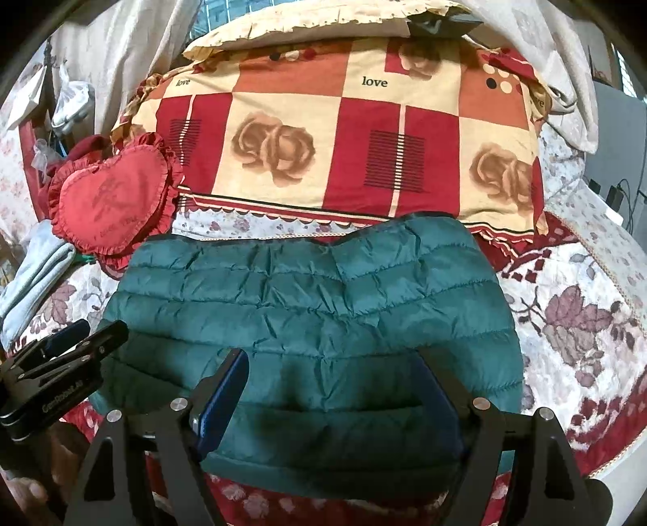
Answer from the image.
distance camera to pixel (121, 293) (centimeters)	23.8
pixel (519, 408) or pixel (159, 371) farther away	pixel (159, 371)
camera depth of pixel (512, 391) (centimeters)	13.6
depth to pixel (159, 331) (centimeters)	19.6
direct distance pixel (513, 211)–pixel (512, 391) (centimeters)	44.3
